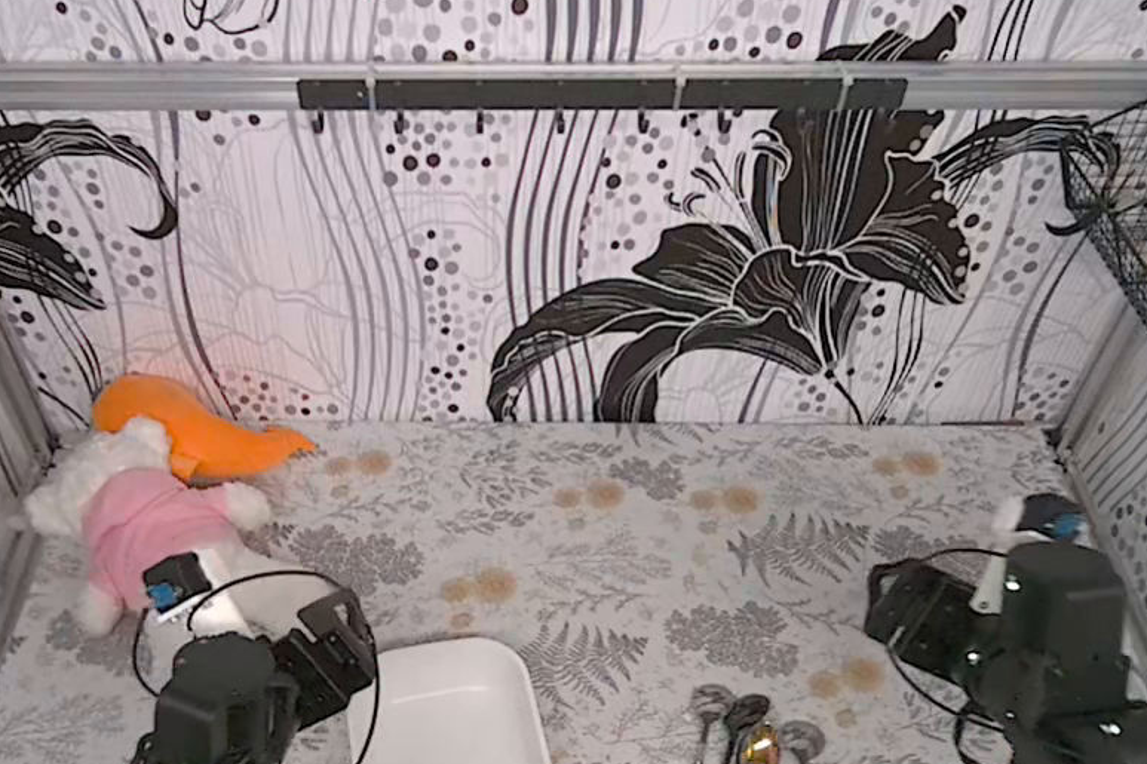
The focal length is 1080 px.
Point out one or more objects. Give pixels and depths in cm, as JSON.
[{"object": "orange plush toy", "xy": [202, 441], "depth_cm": 117.4}, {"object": "black bar on rail", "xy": [359, 94], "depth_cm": 92.7}]
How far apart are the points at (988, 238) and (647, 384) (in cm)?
37.7
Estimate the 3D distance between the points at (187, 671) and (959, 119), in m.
0.847
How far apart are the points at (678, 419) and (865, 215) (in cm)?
30.7
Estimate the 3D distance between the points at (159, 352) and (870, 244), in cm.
75.9
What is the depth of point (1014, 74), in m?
0.951
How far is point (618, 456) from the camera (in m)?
1.226
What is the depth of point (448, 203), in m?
1.052
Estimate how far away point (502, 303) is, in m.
1.149
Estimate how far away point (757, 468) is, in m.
1.215
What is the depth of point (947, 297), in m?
1.145
